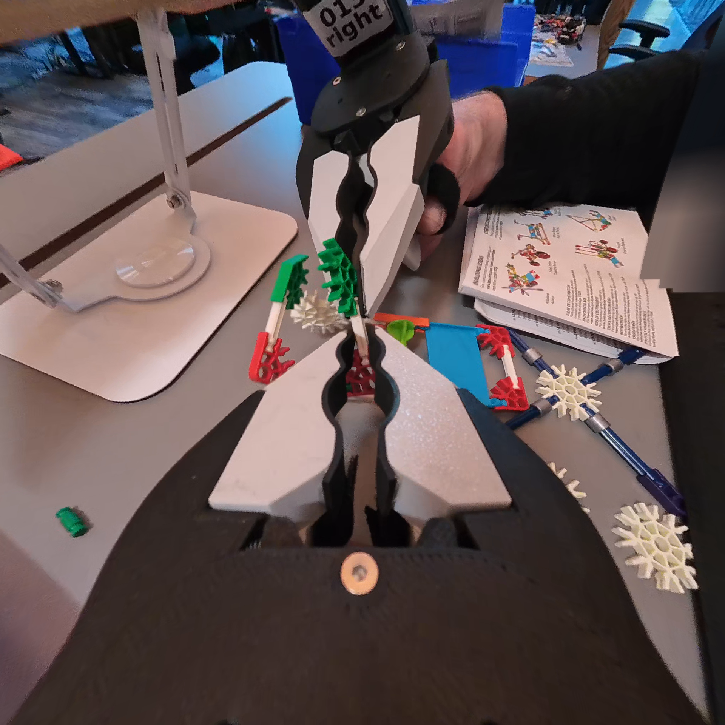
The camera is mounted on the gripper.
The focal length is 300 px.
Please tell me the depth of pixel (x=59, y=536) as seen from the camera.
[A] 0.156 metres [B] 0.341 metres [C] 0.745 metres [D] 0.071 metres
[A]
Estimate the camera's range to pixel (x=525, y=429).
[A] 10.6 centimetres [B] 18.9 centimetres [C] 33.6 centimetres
[B]
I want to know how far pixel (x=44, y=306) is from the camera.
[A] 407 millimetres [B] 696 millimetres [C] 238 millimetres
[C]
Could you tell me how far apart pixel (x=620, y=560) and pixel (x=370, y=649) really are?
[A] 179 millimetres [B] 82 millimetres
[A]
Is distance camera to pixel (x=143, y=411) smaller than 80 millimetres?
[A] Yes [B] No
[B]
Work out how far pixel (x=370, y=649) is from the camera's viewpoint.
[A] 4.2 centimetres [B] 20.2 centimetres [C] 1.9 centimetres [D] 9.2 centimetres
[A]
